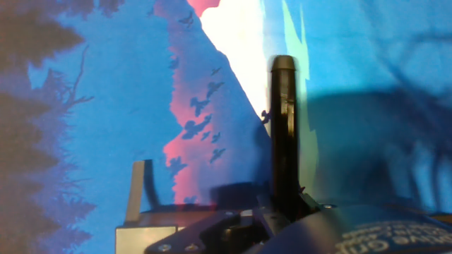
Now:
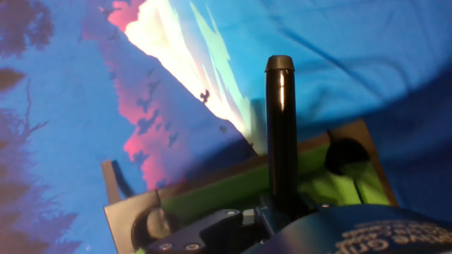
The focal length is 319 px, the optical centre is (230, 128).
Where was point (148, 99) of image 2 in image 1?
[204, 102]
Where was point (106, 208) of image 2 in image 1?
[118, 229]
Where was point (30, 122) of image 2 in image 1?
[76, 92]
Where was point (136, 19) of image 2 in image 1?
[217, 5]
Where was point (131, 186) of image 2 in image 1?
[158, 194]
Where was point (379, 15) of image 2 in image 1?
out of view
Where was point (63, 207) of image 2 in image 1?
[85, 194]
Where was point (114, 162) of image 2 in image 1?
[148, 162]
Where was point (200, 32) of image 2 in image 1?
[284, 38]
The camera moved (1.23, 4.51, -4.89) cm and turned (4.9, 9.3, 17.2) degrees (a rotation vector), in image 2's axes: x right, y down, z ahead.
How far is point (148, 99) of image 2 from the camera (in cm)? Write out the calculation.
Match in image 1: (204, 102)
Lens distortion: small
Corrected for the turn = (204, 102) rotated by (-4.9, -9.3, -17.2) degrees = (149, 146)
Parallax in y = 146 - 99 = 47 px
Pixels from centre = 146 - 128 = 18 px
Depth = (focal length · move down - pixels from centre · move ahead) / parallax = (319 · 4.51 - 18 · (-4.89)) / 47 = (1438.69 - (-88.02)) / 47 = 1526.71 / 47 = 32.5 cm
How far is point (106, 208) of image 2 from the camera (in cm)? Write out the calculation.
Match in image 1: (118, 229)
Lens distortion: small
Corrected for the turn = (118, 229) rotated by (-4.9, -9.3, -17.2) degrees = (95, 308)
Parallax in y = 308 - 208 = 100 px
Pixels from centre = 308 - 128 = 180 px
Depth = (focal length · move down - pixels from centre · move ahead) / parallax = (319 · 4.51 - 180 · (-4.89)) / 100 = (1438.69 - (-880.2)) / 100 = 2318.89 / 100 = 23.2 cm
